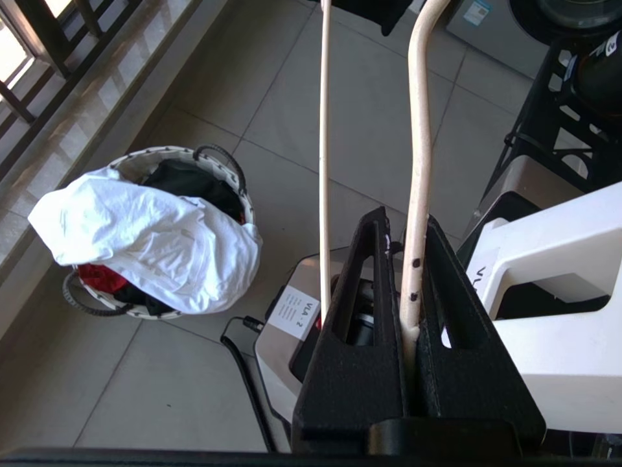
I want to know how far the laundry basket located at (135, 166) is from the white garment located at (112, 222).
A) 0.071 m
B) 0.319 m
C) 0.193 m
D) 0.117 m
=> C)
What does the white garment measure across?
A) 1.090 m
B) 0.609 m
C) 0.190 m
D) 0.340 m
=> C)
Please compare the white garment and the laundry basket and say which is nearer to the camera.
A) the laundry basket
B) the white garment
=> B)
